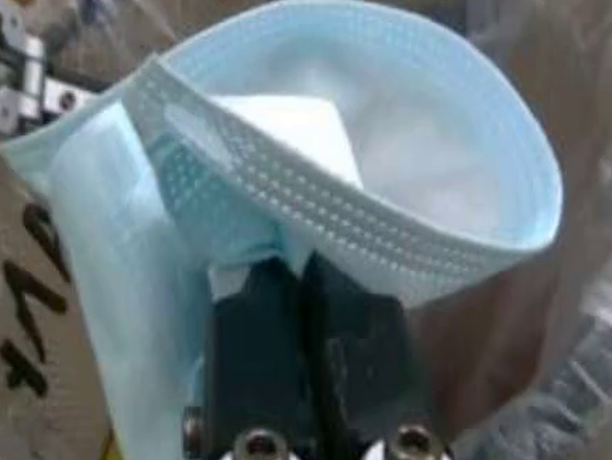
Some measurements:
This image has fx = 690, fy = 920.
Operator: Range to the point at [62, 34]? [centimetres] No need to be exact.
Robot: about 27 cm
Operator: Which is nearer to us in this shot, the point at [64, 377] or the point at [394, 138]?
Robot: the point at [394, 138]
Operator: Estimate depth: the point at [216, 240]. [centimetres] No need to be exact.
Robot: about 11 cm
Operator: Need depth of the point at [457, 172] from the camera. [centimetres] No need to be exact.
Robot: about 12 cm
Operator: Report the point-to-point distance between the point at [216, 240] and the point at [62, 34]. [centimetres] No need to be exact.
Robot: about 18 cm
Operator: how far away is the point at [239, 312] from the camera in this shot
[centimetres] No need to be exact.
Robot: about 11 cm
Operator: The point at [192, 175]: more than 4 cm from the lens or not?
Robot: yes
